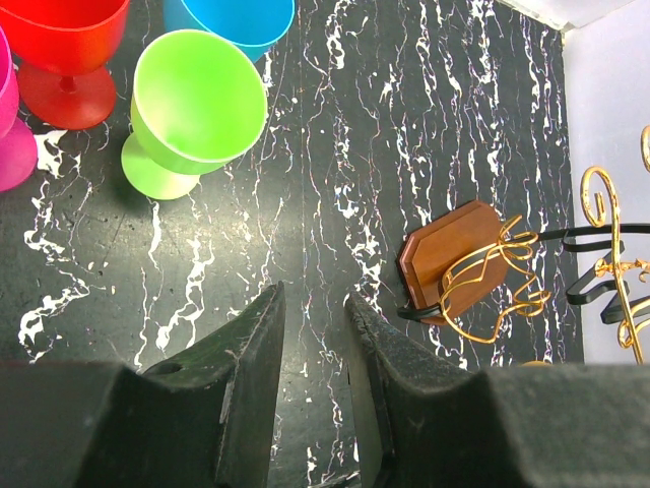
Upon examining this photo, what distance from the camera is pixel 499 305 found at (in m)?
0.63

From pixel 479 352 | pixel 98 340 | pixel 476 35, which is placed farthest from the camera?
pixel 476 35

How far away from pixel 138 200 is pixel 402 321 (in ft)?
1.15

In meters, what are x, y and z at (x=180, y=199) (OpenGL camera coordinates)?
(-0.136, 0.047, -0.394)

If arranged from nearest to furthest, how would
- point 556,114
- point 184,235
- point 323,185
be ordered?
point 184,235
point 323,185
point 556,114

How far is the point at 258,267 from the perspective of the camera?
0.43m

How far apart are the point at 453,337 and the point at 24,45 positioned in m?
0.56

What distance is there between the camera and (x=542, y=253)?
696 millimetres

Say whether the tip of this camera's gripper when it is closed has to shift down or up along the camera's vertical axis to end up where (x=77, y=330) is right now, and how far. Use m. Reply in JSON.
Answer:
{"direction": "down", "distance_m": 0.054}

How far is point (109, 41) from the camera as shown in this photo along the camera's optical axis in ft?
0.79

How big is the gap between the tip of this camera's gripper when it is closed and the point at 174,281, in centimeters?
27.4

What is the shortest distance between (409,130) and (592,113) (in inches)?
18.60

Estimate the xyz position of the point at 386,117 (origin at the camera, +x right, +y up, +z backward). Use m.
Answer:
(0.093, 0.174, -0.536)

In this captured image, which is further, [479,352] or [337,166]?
[479,352]

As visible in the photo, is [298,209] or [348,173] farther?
[348,173]

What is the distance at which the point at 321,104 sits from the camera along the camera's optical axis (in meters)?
0.48

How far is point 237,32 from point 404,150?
0.962ft

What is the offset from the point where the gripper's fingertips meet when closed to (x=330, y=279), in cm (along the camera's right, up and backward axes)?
(1.7, -1.9, -32.5)

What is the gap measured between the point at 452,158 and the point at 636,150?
388mm

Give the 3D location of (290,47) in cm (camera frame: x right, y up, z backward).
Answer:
(-3.2, 23.6, -46.9)

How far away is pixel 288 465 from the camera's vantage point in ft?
1.42

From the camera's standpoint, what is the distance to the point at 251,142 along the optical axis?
258 mm

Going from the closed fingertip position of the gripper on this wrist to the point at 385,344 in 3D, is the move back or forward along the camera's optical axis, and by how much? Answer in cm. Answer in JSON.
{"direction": "back", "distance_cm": 5.8}

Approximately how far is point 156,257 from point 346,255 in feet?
0.72

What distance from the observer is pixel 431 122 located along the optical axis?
578 mm

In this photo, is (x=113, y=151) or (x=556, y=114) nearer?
(x=113, y=151)

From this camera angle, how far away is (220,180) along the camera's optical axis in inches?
16.35
